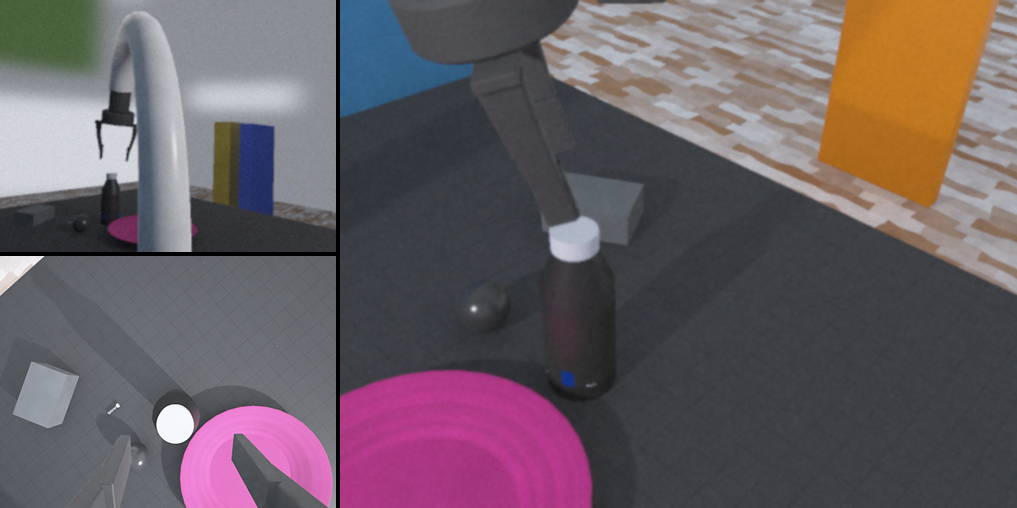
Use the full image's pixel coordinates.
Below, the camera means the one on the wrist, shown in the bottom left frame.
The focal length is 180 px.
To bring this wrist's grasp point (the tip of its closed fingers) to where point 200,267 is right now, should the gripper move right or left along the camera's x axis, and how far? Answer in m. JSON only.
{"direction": "right", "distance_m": 0.041}

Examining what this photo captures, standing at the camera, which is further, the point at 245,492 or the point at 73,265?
the point at 73,265

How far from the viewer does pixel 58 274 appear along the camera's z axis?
287mm

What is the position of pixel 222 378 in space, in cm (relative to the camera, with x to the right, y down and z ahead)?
(8.3, -0.5, 27.0)

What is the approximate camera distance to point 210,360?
272 mm

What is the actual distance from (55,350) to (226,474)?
1.074 feet

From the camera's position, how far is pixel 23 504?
28.6 cm

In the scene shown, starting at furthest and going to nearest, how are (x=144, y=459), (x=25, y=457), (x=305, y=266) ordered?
(x=25, y=457) > (x=305, y=266) > (x=144, y=459)

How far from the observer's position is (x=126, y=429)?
0.911 ft

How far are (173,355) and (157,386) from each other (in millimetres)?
54

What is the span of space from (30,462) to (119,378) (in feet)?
0.649

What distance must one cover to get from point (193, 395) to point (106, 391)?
0.448 ft

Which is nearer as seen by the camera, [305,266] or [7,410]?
[305,266]

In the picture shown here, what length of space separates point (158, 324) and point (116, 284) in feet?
0.309

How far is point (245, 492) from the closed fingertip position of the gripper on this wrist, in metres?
0.225

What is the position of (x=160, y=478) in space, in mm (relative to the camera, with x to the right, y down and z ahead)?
(-12, 148, 274)

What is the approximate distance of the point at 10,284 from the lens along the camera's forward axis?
3.893ft

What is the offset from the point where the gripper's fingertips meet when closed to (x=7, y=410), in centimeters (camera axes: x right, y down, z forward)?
(-26.9, 0.6, 18.2)

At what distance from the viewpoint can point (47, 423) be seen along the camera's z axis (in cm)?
25.3

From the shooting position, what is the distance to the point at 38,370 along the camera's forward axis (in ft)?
0.836

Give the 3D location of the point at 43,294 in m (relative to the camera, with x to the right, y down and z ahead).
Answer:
(-0.201, -0.142, 0.288)

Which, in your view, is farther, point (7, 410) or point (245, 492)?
point (7, 410)

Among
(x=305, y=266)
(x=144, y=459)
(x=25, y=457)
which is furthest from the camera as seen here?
(x=25, y=457)

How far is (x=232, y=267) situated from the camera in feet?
0.890

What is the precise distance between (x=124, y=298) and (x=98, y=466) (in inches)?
10.55

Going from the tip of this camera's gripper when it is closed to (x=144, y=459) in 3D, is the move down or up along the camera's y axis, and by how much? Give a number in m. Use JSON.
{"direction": "down", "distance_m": 0.066}

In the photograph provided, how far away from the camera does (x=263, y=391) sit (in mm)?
267
